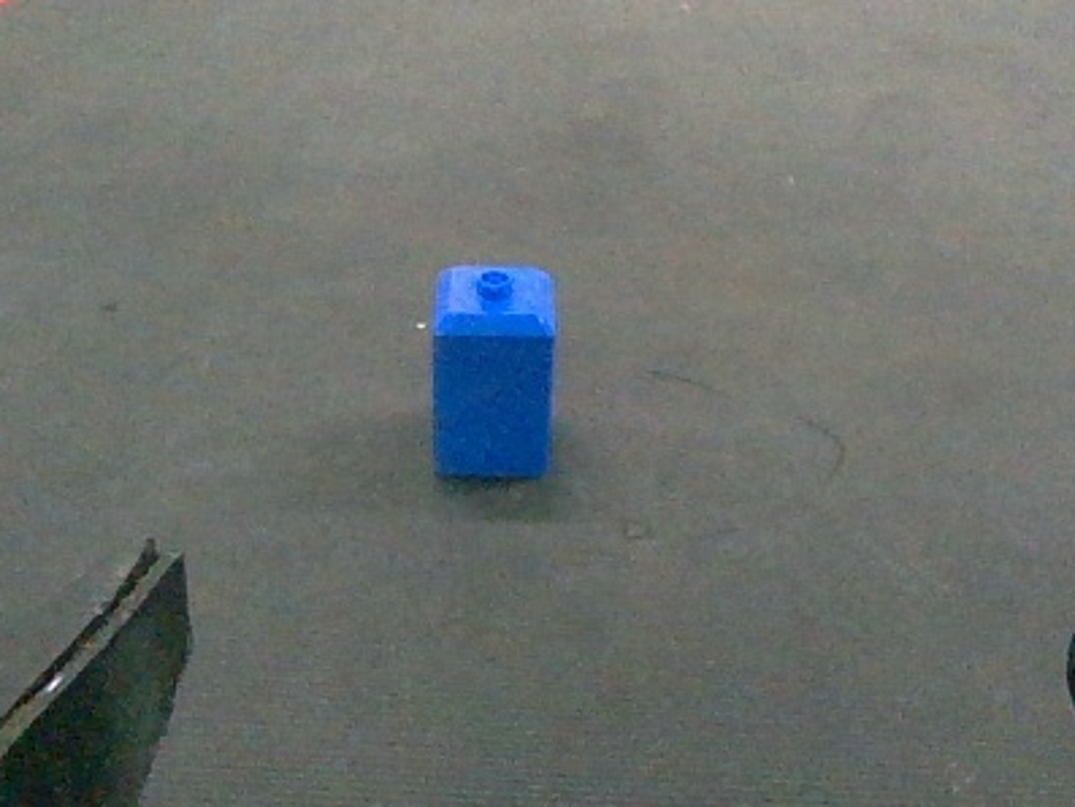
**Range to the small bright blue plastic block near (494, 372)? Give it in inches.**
From the viewpoint of this photo, the small bright blue plastic block near (494, 372) is 15.9 inches away.

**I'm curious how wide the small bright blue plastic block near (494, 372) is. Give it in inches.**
Measured across, the small bright blue plastic block near (494, 372) comes to 1.8 inches.

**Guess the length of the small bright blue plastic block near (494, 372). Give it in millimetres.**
Based on the photo, the length of the small bright blue plastic block near (494, 372) is estimated at 83 millimetres.

